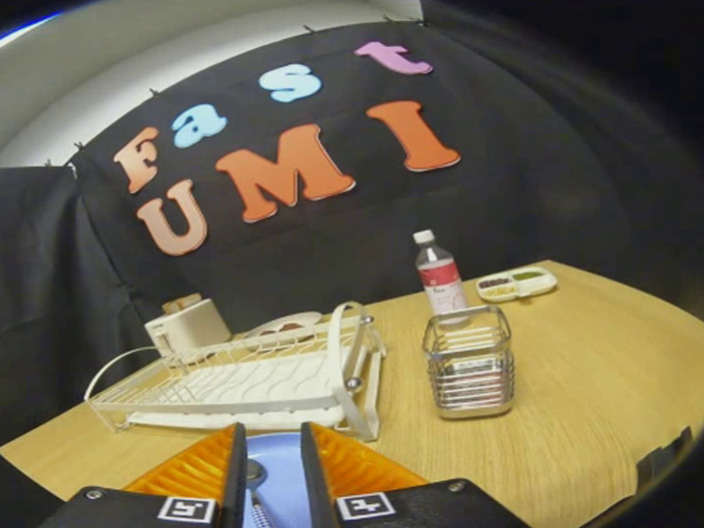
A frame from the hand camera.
1. How far does the camera sit from the surface at (108, 519)? Answer in cm.
3.6 centimeters
2. the depth at the surface at (309, 406)? Answer in cm.
29.0 centimeters
3. Verify: the surface at (433, 461) has smaller depth from the camera than the surface at (107, 234). Return a boolean.
True
4. Give me the range from the camera to the surface at (241, 76). Answer in cm.
79.9 centimeters
5. Ranking the surface at (225, 187) and the surface at (445, 283) by distance from the camera, which comes out farther?
The surface at (225, 187)
6. need distance the surface at (225, 187) to the surface at (108, 519)
Answer in cm.
94.7 centimeters
